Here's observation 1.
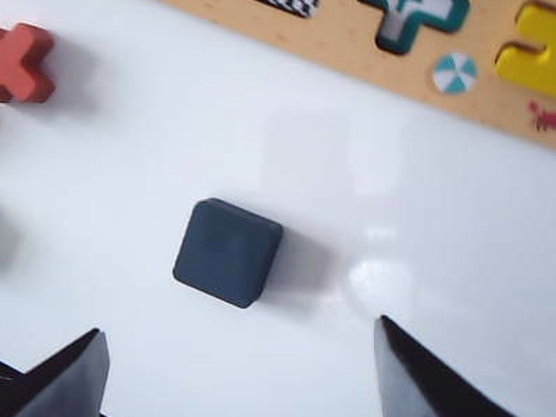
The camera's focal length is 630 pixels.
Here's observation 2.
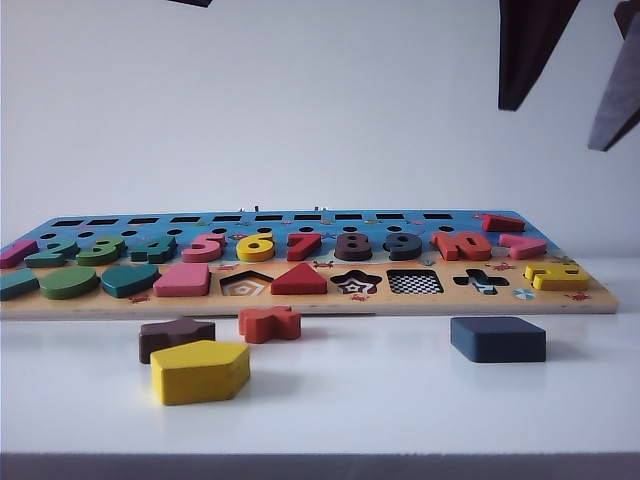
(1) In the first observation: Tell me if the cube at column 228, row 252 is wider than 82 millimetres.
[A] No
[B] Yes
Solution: [A]
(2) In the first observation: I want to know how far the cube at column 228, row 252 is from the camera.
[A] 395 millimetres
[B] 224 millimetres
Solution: [B]
